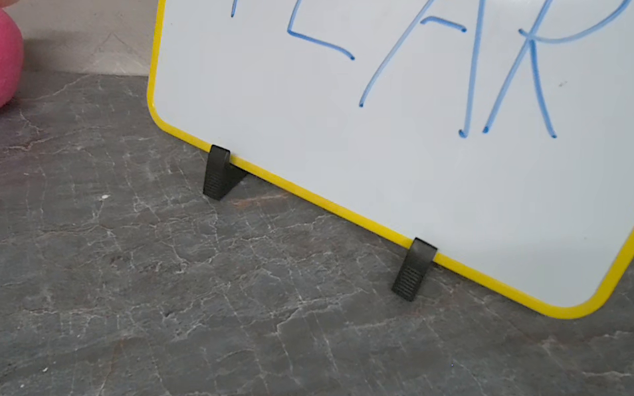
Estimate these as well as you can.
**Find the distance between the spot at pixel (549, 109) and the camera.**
20.9 cm from the camera.

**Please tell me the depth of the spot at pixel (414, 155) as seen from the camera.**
The spot at pixel (414, 155) sits about 23.8 cm away.

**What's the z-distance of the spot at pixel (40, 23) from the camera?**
40.1 cm, roughly.

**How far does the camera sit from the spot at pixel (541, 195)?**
Depth: 21.4 cm.

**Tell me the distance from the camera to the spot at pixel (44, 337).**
That's 20.4 cm.

